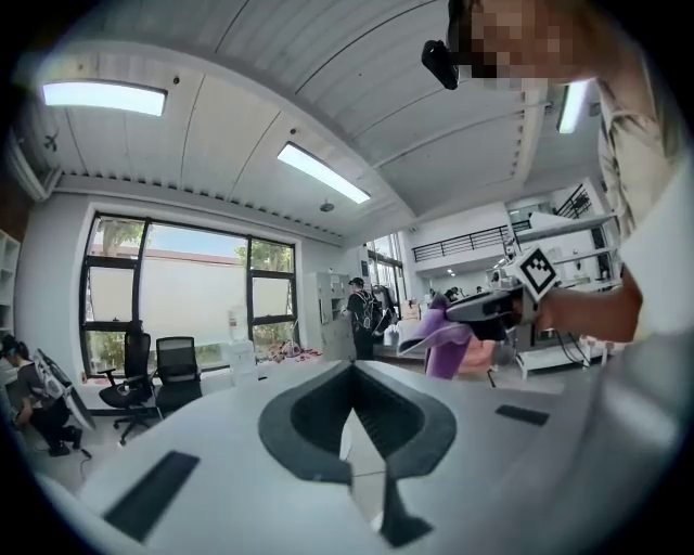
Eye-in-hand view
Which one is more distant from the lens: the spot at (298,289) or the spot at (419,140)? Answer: the spot at (298,289)
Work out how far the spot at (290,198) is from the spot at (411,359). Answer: 3.42 m
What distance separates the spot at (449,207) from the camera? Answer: 2.53 m
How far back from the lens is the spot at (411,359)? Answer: 2.65 m
